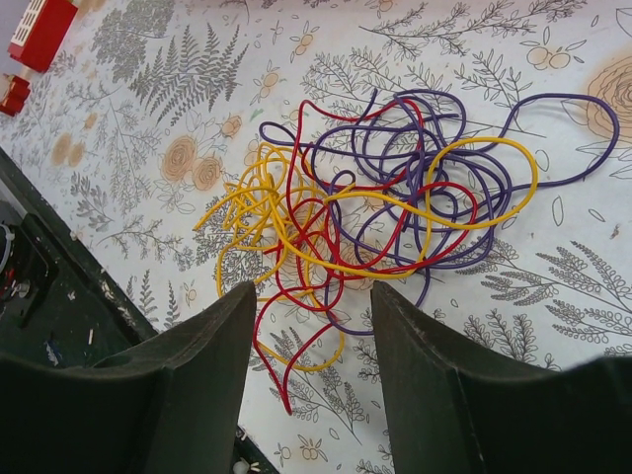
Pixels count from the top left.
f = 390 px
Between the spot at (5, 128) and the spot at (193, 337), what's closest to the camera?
The spot at (193, 337).
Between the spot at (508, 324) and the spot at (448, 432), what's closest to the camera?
The spot at (448, 432).
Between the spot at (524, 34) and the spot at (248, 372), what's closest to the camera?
The spot at (524, 34).
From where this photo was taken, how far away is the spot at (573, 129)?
Looks like 168 mm.
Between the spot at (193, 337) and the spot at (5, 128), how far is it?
The distance is about 639 mm.
